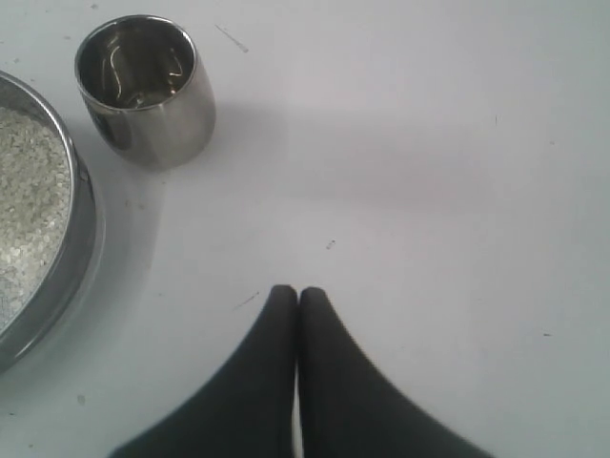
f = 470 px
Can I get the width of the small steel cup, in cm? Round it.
It's about 7 cm across.
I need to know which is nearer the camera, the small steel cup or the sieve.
The nearer one is the sieve.
